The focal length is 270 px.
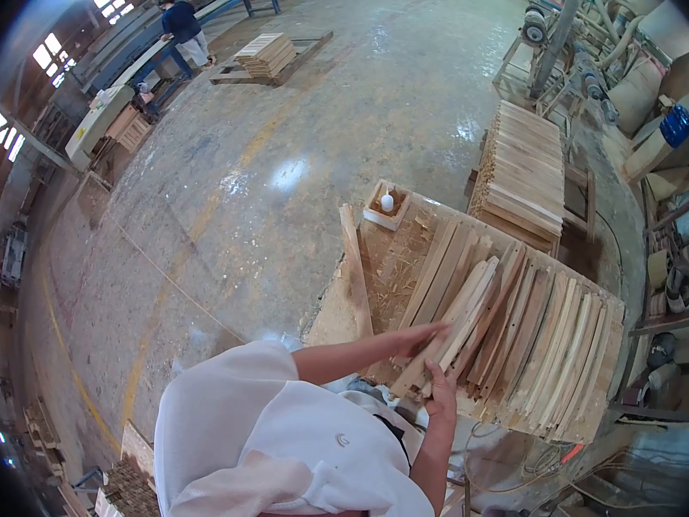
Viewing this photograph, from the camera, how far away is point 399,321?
2.313 ft

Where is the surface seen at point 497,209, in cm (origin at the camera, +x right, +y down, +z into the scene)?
(69.7, -22.7, 105.2)

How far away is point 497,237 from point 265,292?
1298 millimetres

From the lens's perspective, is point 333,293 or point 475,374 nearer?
point 475,374

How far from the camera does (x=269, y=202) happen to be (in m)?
1.72

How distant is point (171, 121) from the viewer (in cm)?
228.9

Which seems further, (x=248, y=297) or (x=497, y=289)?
(x=248, y=297)

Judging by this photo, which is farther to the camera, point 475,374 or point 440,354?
point 475,374

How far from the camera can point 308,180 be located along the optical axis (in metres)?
1.74

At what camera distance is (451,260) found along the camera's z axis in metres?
0.67

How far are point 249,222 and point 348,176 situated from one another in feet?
2.37

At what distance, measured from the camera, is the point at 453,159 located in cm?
161.7

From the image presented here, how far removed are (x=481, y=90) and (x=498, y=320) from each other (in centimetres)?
216.6

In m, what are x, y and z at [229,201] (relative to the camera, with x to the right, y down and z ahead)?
(-0.851, -0.420, 1.787)

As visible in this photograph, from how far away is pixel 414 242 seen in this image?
75.5 centimetres

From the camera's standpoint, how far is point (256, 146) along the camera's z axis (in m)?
1.91

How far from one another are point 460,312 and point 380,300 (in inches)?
9.48

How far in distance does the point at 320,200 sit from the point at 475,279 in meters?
1.28

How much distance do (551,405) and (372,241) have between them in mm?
745

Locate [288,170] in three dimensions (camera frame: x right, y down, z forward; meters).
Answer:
(-0.400, -0.619, 1.766)

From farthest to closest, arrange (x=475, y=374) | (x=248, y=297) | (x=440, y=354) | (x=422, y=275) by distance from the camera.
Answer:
(x=248, y=297), (x=422, y=275), (x=475, y=374), (x=440, y=354)

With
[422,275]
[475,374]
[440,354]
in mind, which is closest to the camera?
[440,354]

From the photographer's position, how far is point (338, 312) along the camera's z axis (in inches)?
28.69
